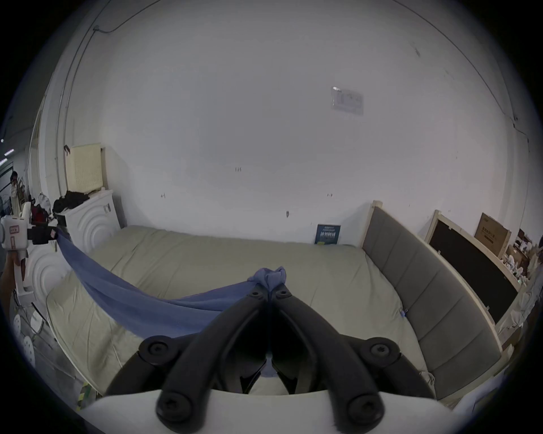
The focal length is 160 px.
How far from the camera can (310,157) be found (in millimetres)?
940

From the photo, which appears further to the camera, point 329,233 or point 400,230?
point 329,233

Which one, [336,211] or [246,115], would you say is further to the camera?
[336,211]

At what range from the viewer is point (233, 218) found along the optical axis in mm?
1122

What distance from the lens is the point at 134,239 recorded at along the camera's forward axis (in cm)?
92.4

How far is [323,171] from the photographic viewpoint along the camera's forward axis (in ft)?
3.173

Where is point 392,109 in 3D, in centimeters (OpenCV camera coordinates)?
(84.8, -75.5, 73.8)

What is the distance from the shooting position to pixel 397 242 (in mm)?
658

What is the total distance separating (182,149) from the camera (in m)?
0.951

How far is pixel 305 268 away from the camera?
33.04 inches

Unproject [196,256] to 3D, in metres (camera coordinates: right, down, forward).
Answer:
(-0.448, 0.237, 0.871)

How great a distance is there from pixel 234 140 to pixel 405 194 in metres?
1.317

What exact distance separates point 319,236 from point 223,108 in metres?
1.108

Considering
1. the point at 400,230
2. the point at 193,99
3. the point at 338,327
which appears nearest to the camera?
the point at 338,327

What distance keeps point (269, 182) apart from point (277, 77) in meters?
0.705

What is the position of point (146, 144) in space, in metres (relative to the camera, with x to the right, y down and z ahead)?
(-0.993, -0.579, 0.930)

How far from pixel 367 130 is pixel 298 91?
51.0cm

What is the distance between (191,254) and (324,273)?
0.785 m

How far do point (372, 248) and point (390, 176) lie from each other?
541 millimetres

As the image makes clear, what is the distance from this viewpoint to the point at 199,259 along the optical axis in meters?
0.852

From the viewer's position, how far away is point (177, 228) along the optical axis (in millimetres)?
1185

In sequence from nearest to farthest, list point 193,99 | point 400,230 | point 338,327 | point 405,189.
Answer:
point 338,327
point 400,230
point 193,99
point 405,189

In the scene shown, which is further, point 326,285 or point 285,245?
point 285,245
